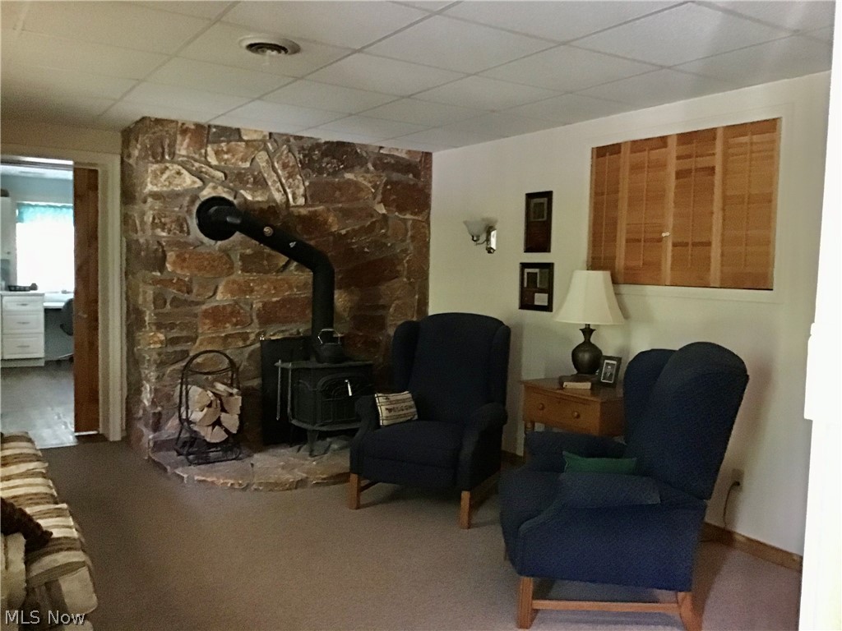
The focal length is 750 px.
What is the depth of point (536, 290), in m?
4.922
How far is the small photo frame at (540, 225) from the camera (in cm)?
491.0
